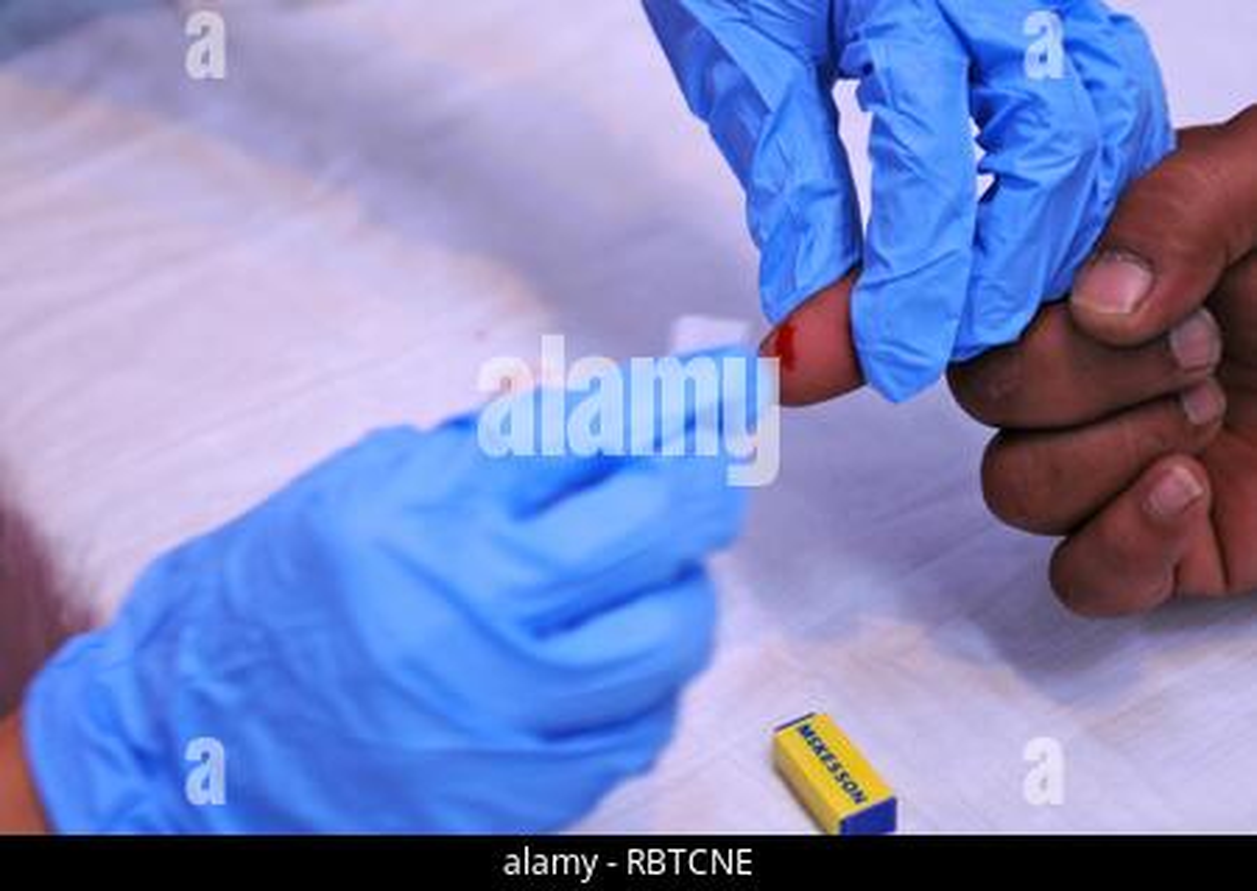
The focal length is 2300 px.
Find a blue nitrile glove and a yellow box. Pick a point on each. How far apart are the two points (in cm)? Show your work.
Blue nitrile glove: at (398, 646), depth ≈ 38.7 cm
Yellow box: at (833, 777), depth ≈ 45.8 cm
Difference in the image plane ≈ 8.6 cm
Depth difference = 45.8 - 38.7 = 7.1 cm
Distance = sqrt(difference in the image plane^2 + depth difference^2) = sqrt(8.6^2 + 7.1^2) = 11.2 cm
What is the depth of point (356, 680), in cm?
39.2
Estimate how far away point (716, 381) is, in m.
0.405
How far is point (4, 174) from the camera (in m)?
0.610
